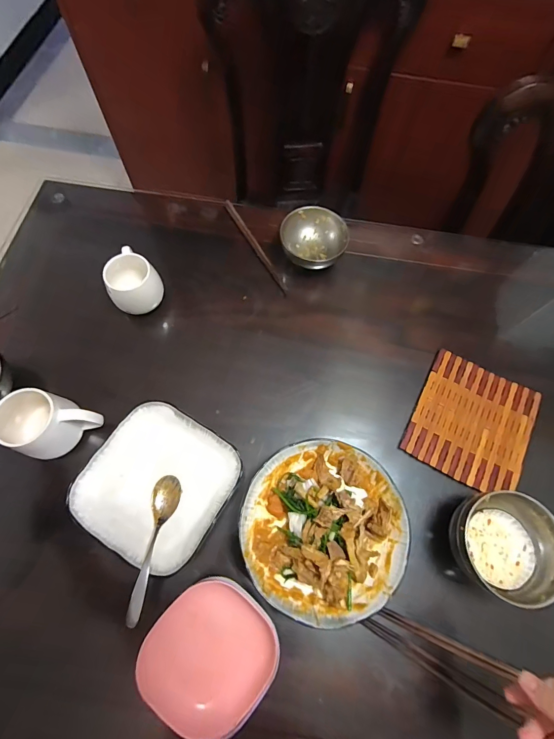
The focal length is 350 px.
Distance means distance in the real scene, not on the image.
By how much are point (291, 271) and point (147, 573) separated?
56.8cm

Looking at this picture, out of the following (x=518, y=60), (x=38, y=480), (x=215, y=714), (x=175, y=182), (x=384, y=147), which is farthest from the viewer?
(x=175, y=182)

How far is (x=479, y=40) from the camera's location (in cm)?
96.1

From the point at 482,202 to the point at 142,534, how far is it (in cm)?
109.1

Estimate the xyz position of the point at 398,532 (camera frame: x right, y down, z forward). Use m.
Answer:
(0.164, 0.221, 0.473)

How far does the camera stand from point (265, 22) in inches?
34.37

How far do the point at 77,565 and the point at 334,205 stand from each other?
55.38 inches

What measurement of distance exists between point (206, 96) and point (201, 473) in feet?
4.047

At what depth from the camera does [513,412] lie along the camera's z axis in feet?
1.929

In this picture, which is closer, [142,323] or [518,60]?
[142,323]

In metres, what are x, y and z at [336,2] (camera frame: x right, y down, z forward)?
(0.144, -0.886, 0.844)

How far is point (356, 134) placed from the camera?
1.212 meters

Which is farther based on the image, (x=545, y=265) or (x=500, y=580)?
(x=545, y=265)

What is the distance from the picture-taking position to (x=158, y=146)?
1302mm

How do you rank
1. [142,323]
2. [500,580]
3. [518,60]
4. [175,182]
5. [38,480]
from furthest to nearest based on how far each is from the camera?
[175,182] → [518,60] → [142,323] → [38,480] → [500,580]

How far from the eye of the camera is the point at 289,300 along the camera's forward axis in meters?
0.673

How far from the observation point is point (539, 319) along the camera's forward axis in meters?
1.560

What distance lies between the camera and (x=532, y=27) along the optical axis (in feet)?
3.001

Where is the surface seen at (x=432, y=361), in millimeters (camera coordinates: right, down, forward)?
(275, -14, 617)

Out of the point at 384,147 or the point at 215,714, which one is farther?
the point at 384,147

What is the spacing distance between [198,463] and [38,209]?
0.659 meters

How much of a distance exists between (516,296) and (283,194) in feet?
3.875

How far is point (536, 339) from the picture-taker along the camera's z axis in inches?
62.83
